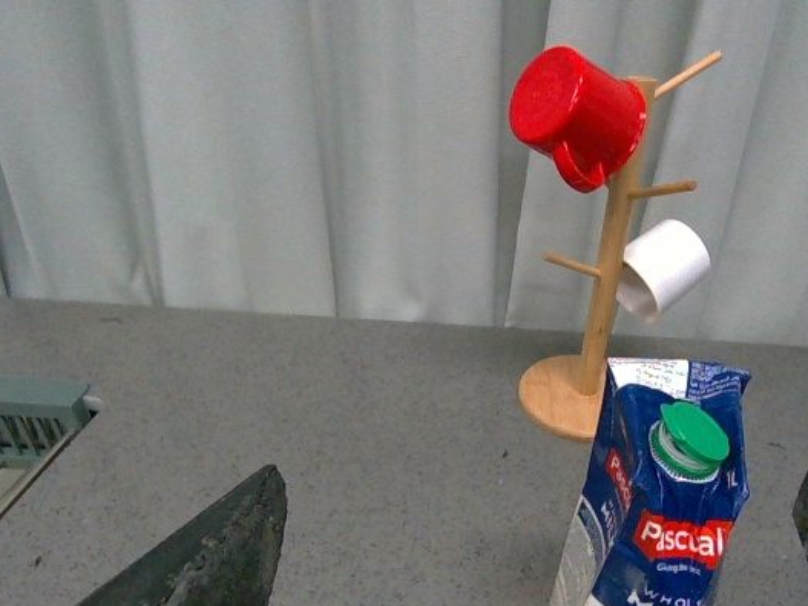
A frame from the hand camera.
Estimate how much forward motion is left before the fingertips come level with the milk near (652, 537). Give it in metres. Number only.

0.103

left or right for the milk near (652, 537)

right

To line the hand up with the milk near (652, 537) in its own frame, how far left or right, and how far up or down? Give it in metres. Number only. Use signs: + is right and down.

0.060, 0.113

